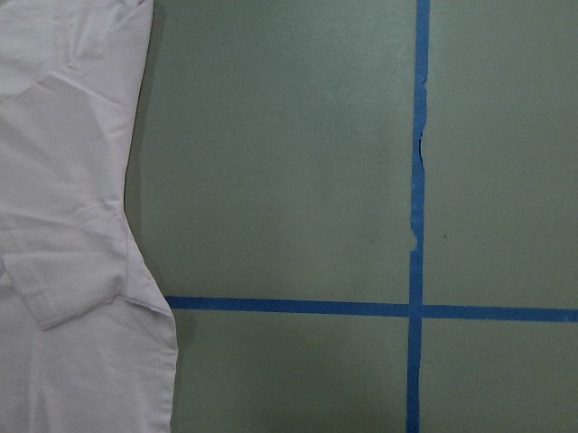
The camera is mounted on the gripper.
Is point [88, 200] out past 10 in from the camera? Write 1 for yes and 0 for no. 1
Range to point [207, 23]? ~33.4 cm.
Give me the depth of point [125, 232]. ~32.7 cm.
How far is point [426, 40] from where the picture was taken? ~32.4 cm.
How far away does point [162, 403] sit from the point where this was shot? ~32.3 cm.
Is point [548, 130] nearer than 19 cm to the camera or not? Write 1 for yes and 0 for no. 0
